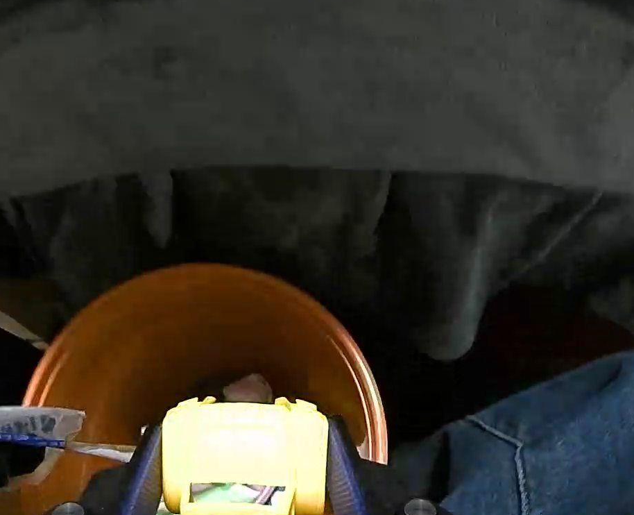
<question>How much farther into the scene does pixel <537, 395> lie than pixel <116, 483> in cm?</question>
<answer>14.1 centimetres</answer>
<question>Please determine how far apart pixel <331, 280> and pixel <116, 483> are. (in cm)</question>
<answer>20.2 centimetres</answer>
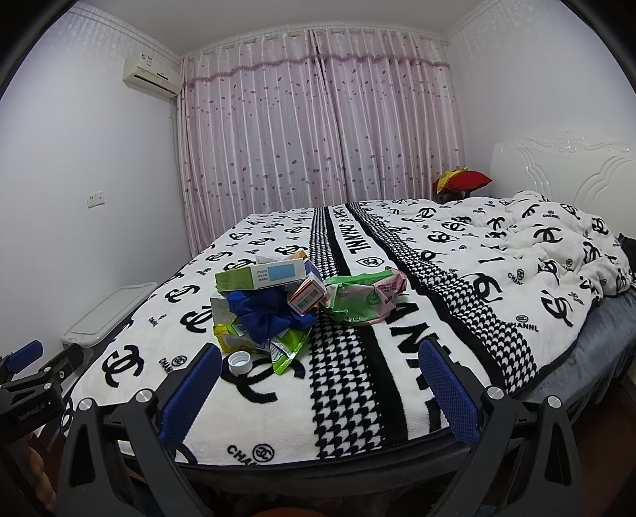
<question>Please determine how far apart pixel <280, 280> and pixel <400, 144> are. (in cm)</question>
<answer>238.7 centimetres</answer>
